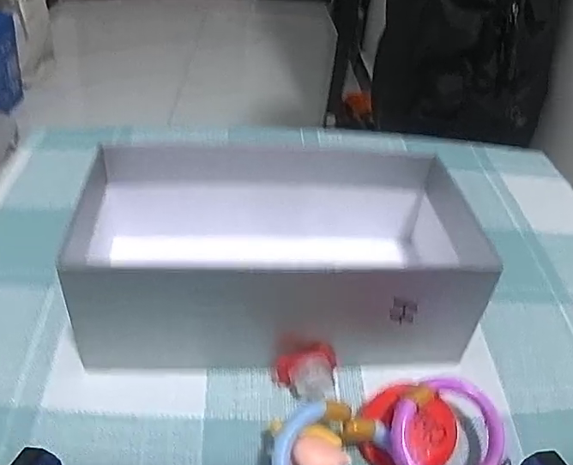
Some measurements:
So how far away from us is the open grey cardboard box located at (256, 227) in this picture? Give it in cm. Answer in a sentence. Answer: The range from the camera to the open grey cardboard box located at (256, 227) is 29.8 cm.
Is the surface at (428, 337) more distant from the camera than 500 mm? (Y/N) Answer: N
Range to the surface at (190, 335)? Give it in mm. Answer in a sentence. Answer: From the lens, the surface at (190, 335) is about 212 mm away.
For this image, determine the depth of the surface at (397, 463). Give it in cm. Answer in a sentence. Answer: From where the picture was taken, the surface at (397, 463) is about 17.7 cm away.
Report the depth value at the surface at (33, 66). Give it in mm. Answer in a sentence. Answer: The surface at (33, 66) is at a depth of 1442 mm.
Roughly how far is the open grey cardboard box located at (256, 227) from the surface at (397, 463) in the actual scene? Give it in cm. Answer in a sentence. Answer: Measured point to point, the open grey cardboard box located at (256, 227) and the surface at (397, 463) are 16.0 cm apart.
